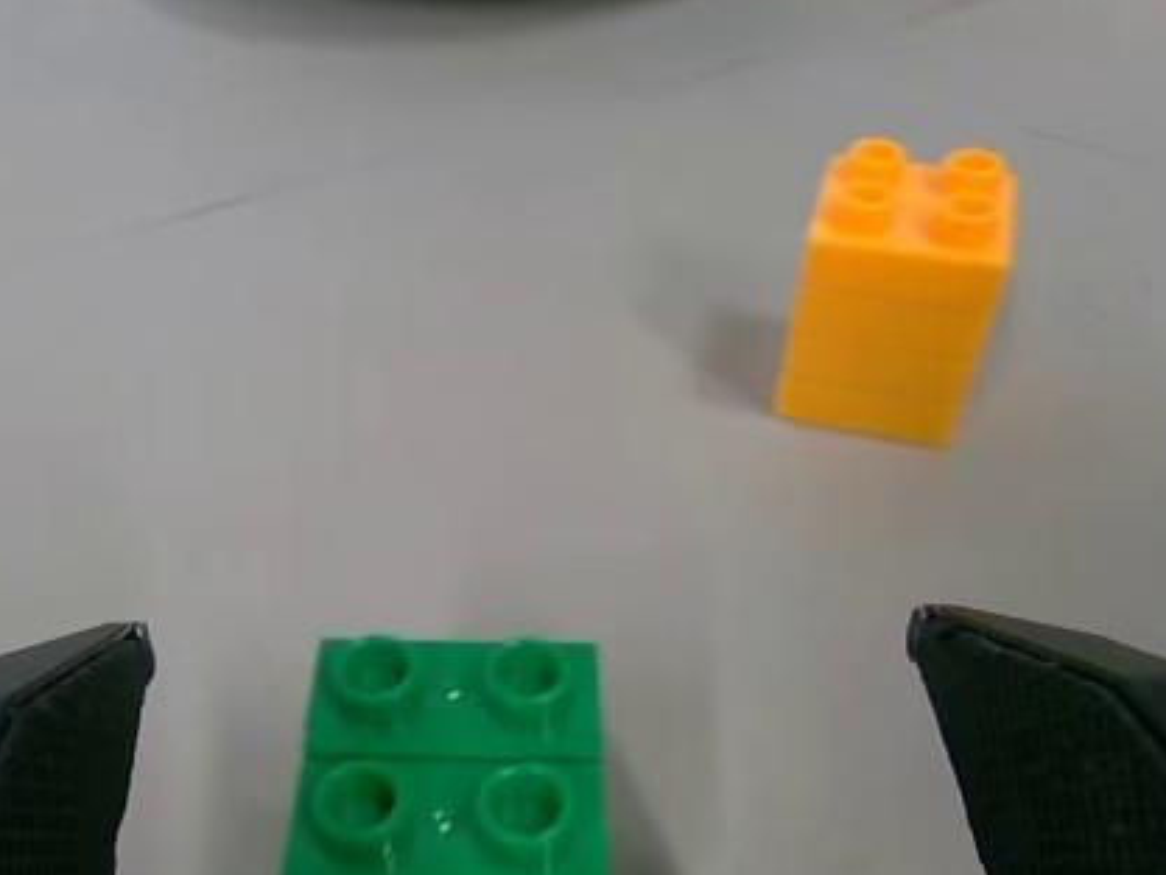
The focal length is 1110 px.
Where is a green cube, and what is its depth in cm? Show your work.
Position in the image: (445, 868)
Opposite edges: (289, 842), (608, 848)
Apparent size = √((608 − 289)² + (848 − 842)²) = 319 px
Actual size ≈ 3.2 cm
Distance from the camera = focal length × actual size / apparent size = 1110 × 3.2 / 319 = 11.1 cm
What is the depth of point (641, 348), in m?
0.218
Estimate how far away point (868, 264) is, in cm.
17.9
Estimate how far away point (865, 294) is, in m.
0.181
